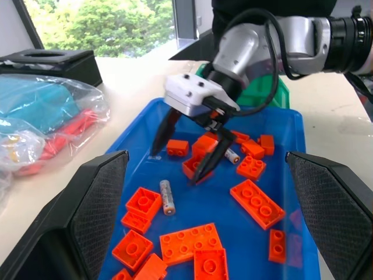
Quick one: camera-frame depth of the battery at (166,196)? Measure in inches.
10.8in
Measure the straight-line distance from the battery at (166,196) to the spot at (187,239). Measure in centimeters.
5.9cm
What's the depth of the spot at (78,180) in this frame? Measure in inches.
2.8in
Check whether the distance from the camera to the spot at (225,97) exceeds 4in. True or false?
True
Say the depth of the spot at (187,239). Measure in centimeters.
23.0cm
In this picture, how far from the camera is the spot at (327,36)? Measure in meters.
0.238m
